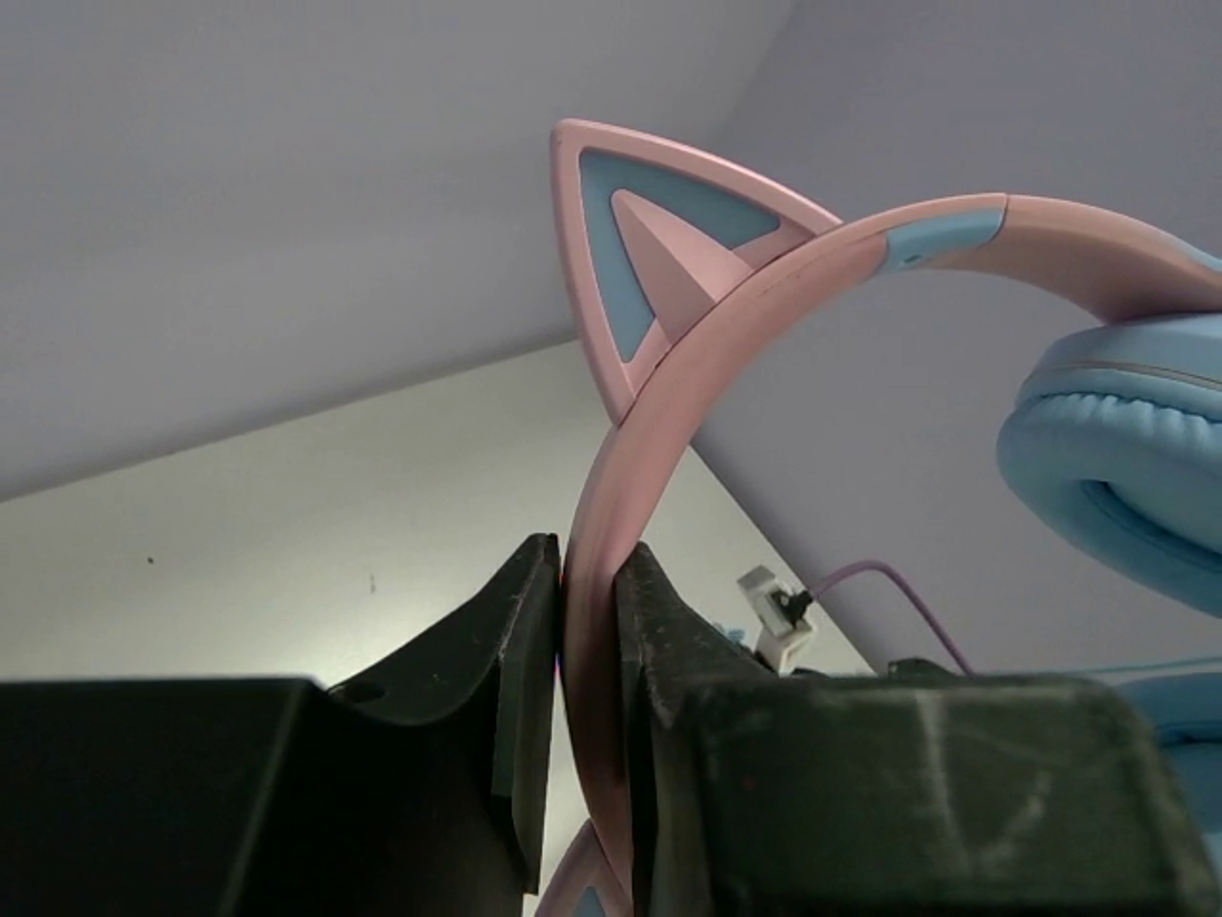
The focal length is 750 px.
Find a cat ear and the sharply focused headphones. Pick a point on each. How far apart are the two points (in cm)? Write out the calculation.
Cat ear: at (663, 224), depth ~ 12.8 cm
Sharply focused headphones: at (697, 258), depth ~ 12.8 cm
Gap in the image plane ~ 0.8 cm
Depth gap = 12.8 - 12.8 = 0.0 cm
Distance = sqrt(gap in the image plane**2 + depth gap**2) = sqrt(0.8**2 + 0.0**2) = 0.8 cm
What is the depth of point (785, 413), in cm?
86.7
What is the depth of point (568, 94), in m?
0.622
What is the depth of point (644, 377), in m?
0.128
